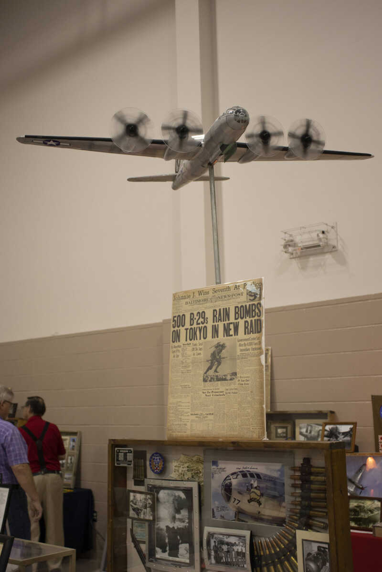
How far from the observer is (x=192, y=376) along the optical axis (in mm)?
2232

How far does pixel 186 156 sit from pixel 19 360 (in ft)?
16.5

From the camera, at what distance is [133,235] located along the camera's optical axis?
617 cm

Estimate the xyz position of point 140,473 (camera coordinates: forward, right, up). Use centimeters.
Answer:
(226, -21, -77)

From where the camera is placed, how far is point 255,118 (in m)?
2.71

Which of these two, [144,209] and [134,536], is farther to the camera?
[144,209]

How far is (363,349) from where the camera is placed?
4215mm

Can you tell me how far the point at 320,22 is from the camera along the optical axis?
4.97 m

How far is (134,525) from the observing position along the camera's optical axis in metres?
2.23

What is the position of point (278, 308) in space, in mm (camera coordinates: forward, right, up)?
(4758, 758, -198)

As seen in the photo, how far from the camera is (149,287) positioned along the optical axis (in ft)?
19.5

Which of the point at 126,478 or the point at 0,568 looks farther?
the point at 126,478

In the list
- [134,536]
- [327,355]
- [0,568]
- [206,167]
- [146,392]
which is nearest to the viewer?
[0,568]

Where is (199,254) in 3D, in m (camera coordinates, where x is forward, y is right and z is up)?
(5.43, 0.08, 0.31)

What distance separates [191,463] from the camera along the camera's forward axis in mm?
2127

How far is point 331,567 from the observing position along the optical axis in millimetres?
1729

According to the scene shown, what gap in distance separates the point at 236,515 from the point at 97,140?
72.6 inches

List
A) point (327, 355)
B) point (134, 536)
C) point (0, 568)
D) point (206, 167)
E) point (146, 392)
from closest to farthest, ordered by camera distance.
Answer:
point (0, 568) → point (134, 536) → point (206, 167) → point (327, 355) → point (146, 392)

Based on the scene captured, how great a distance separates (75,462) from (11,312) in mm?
2368

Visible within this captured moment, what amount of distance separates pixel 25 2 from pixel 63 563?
8.08 meters

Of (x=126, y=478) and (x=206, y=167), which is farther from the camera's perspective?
(x=206, y=167)

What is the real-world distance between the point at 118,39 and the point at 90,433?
469 cm

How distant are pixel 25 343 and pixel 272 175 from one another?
3.82 m
